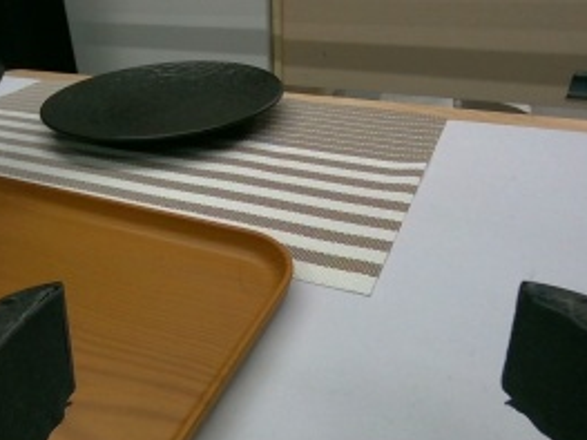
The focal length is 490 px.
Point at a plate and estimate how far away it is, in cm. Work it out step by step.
Pixel: (184, 99)
Edges: (40, 114), (283, 90)
Span in pixels = sqrt((283 - 40)^2 + (114 - 90)^2) = 244 px
Actual span ≈ 20.2 cm
Depth = focal length * actual span / span in pixels = 490 * 20.2 / 244 = 40.6 cm
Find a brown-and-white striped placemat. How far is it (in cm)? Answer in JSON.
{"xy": [309, 179], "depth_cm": 32.3}
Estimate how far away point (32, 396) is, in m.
0.08
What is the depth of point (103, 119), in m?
0.41
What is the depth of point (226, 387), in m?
0.18
